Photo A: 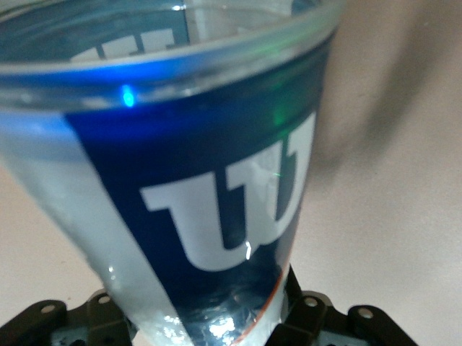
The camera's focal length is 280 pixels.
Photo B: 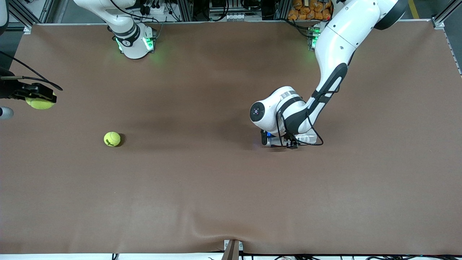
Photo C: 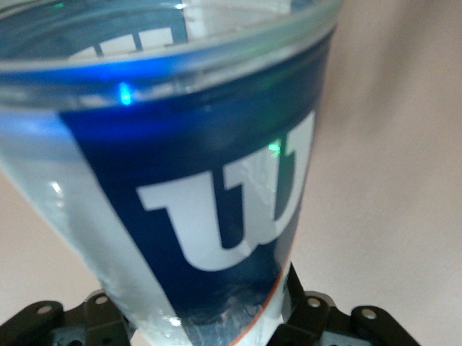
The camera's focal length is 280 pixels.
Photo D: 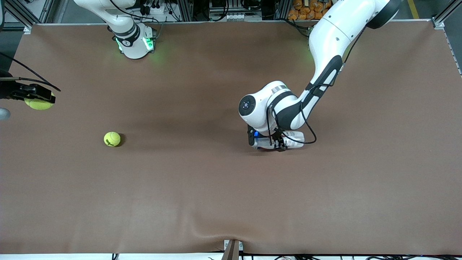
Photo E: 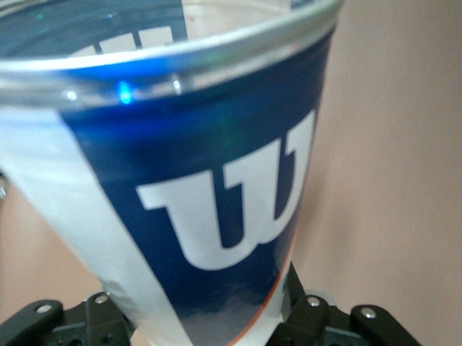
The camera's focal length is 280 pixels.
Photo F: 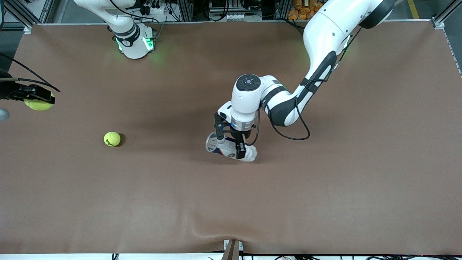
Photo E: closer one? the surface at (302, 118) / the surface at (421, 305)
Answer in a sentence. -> When the surface at (302, 118) and the surface at (421, 305) are compared by distance to the camera, the closer is the surface at (302, 118).
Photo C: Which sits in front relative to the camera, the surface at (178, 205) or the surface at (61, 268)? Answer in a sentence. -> Between the surface at (178, 205) and the surface at (61, 268), the one more in the foreground is the surface at (178, 205).
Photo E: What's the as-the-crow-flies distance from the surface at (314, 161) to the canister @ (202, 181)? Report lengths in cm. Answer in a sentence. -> In the real scene, the surface at (314, 161) and the canister @ (202, 181) are separated by 20.6 cm, point to point.
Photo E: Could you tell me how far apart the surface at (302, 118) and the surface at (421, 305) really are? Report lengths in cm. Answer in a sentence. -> Measured point to point, the surface at (302, 118) and the surface at (421, 305) are 23.8 cm apart.
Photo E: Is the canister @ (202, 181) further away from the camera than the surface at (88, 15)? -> No.
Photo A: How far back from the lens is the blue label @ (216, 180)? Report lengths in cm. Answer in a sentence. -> The blue label @ (216, 180) appears at a camera distance of 9.2 cm.
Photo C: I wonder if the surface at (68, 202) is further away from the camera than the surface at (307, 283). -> No.
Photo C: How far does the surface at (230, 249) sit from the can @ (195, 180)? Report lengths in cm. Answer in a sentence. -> The segment joining the can @ (195, 180) and the surface at (230, 249) has a length of 3.1 cm.
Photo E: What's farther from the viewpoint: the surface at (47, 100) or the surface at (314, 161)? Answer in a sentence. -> Of the surface at (47, 100) and the surface at (314, 161), the more remote from the camera is the surface at (314, 161).
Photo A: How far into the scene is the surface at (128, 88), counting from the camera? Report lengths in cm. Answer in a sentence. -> Seen from the camera, the surface at (128, 88) lies at a depth of 10.3 cm.
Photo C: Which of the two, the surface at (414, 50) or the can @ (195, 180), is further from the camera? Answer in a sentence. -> Comparing the can @ (195, 180) and the surface at (414, 50), the more distant object is the surface at (414, 50).
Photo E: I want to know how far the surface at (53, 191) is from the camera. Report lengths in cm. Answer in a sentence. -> In camera coordinates, the surface at (53, 191) has a depth of 6.9 cm.
